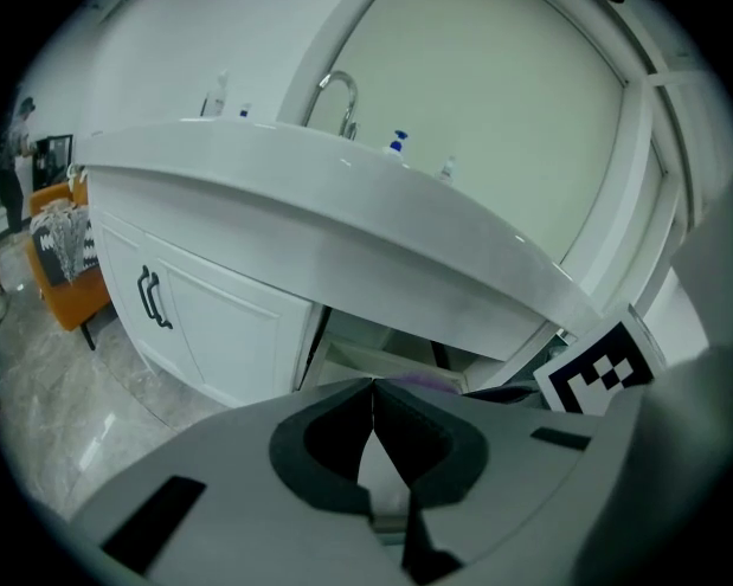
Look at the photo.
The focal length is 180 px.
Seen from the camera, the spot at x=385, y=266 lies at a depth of 15.7 cm.
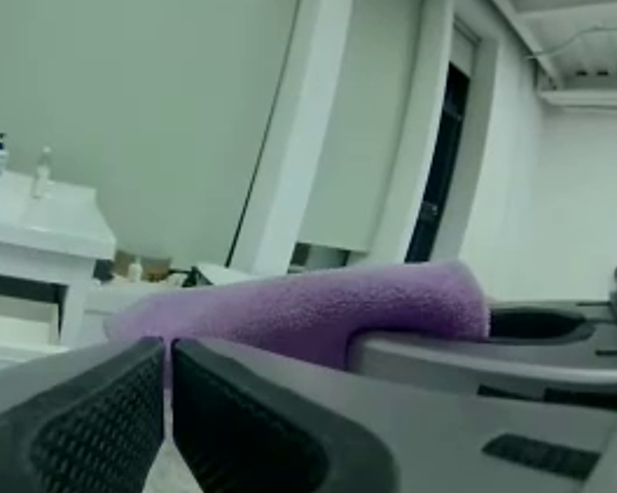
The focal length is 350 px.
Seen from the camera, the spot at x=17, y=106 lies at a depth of 92.0 cm.
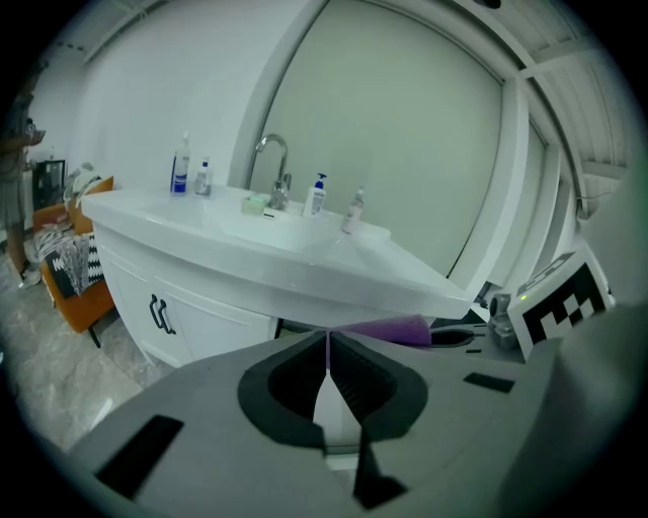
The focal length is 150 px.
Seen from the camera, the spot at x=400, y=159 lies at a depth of 71.6 cm.
